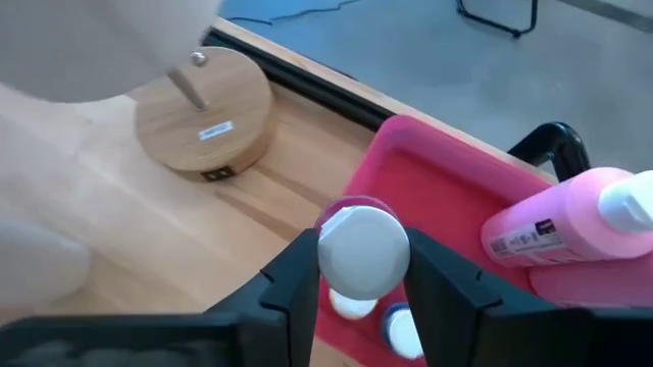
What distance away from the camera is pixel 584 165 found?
0.272 m

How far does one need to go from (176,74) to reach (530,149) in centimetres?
34.6

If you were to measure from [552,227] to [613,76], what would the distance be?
61.66 inches

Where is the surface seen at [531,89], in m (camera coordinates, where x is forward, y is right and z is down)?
(1.306, 0.794, -0.376)

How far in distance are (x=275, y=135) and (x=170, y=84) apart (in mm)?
119

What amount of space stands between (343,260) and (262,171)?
0.259 m

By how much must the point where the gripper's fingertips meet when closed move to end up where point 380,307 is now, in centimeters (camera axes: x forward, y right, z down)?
(17.8, 3.1, 9.0)

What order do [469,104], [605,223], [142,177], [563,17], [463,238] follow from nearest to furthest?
1. [605,223]
2. [463,238]
3. [142,177]
4. [469,104]
5. [563,17]

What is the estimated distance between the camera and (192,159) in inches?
12.24

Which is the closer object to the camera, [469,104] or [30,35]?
[30,35]

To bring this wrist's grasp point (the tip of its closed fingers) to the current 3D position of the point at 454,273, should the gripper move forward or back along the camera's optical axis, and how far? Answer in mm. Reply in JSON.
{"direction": "back", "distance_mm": 38}

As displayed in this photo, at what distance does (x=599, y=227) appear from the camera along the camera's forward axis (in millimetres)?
171

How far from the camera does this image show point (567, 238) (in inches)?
7.28

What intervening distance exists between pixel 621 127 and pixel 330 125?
1.431 m

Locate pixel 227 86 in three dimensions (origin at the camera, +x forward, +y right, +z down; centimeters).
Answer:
(33.1, -10.7, -9.8)

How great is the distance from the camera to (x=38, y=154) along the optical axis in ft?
1.177

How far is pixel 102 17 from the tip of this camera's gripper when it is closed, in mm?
141

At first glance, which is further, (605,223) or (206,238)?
(206,238)

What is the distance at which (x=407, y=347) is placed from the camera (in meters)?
0.196

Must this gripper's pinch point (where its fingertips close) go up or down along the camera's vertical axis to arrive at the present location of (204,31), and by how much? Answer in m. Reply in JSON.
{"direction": "up", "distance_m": 0.102}

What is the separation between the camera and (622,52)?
4.400 ft

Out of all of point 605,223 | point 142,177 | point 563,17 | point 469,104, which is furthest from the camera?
point 563,17

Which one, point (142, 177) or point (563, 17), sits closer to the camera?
point (142, 177)

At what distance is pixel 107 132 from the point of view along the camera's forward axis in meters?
0.362

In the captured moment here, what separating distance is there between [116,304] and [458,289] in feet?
1.140

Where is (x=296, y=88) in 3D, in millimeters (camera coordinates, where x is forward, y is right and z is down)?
(350, -38, -101)

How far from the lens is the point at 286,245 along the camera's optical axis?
1.039 ft
